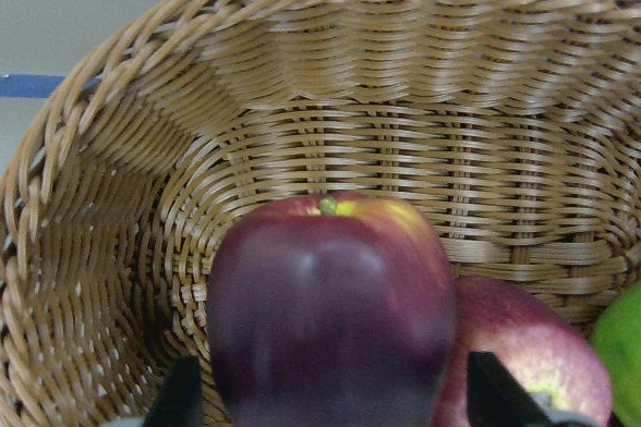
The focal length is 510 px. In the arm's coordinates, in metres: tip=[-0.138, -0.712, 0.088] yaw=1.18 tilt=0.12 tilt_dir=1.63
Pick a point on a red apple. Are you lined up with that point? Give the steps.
Red apple: at (331, 319)
Spot straight below the gripper: (331, 371)
Offset right in the image: about 0.000 m
Offset up in the image: about 0.019 m
Image right, in the arm's axes = (cos(yaw), sin(yaw)) = (cos(1.18), sin(1.18)) = (0.381, 0.925)
Image up, in the arm's axes = (-sin(yaw), cos(yaw)) = (-0.925, 0.381)
Move = offset right * image right + offset up * image up = 0.000 * (0.381, 0.925) + 0.019 * (-0.925, 0.381) = (-0.018, 0.007) m
Goal = tip + move = (-0.138, -0.712) + (-0.018, 0.007) = (-0.156, -0.705) m
Length of the move = sqrt((-0.018)^2 + 0.007^2) = 0.019 m
Lined up (within 0.02 m)? 0.019 < 0.02, so yes
